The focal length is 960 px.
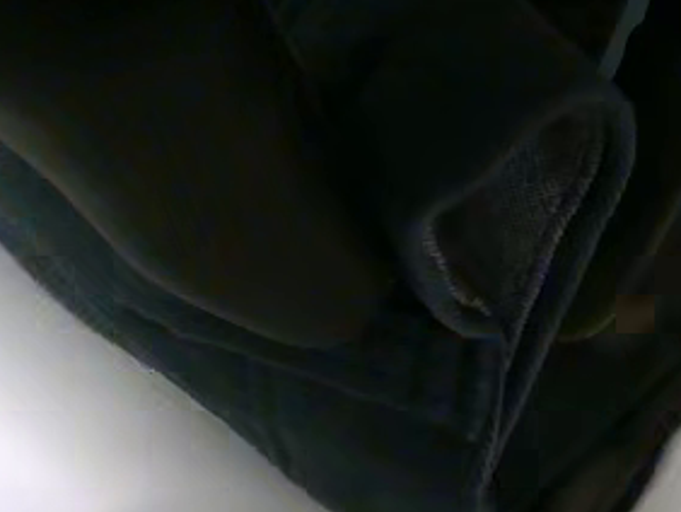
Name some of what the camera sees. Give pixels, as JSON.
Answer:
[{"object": "shorts", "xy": [486, 204]}]

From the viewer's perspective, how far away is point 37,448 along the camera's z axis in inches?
7.52

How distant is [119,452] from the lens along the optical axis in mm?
194

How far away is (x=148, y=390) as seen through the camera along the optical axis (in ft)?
0.668

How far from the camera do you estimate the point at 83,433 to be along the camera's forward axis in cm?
19.5

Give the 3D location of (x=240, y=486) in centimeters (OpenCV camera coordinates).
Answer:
(-2.0, 4.7, 19.4)

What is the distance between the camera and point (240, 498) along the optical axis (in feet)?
0.632

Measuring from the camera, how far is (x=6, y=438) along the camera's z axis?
0.626 ft

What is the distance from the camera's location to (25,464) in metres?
0.188

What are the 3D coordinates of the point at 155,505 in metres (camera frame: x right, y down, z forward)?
(-0.036, 0.049, 0.188)

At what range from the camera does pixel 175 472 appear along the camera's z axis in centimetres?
19.3
